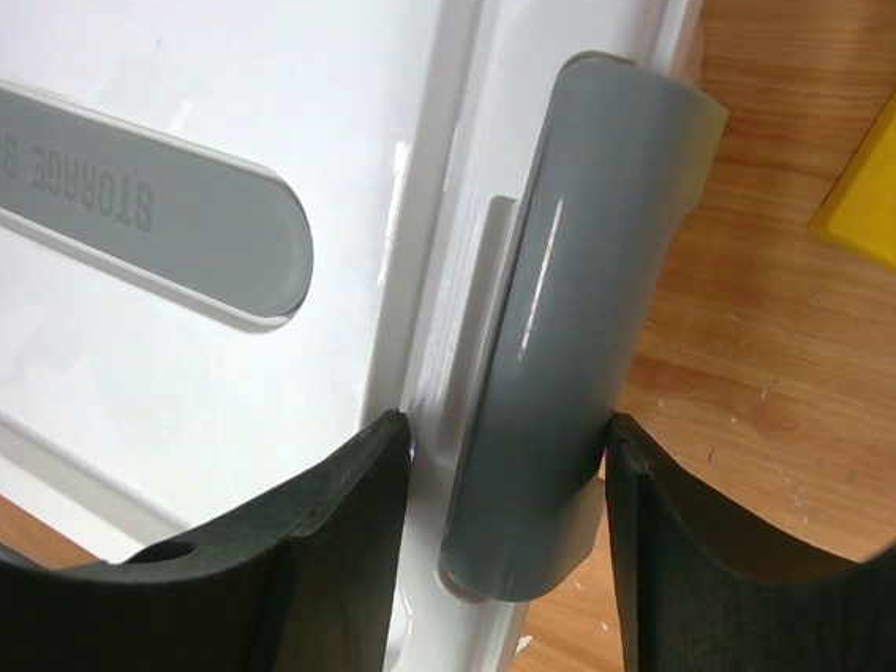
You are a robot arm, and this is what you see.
Query: how far is the white lid in front of gripper along the direction its pointing
Answer in a sentence.
Result: In the pointing direction, the distance still to close between the jaws and the white lid is 1.7 cm.
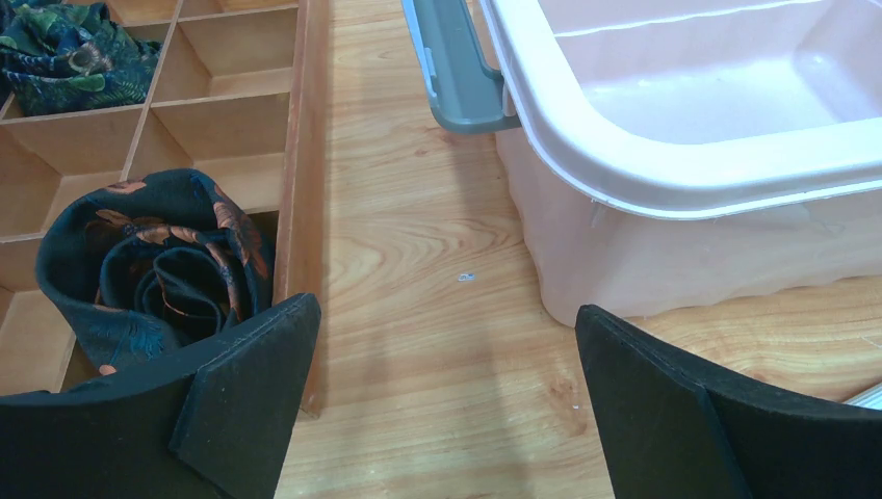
Query: how far is the brown wooden compartment tray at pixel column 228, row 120 in front of gripper along the direction its pointing
Answer in a sentence.
Result: In the pointing direction, the distance still to close between the jaws and the brown wooden compartment tray is 14.8 cm.
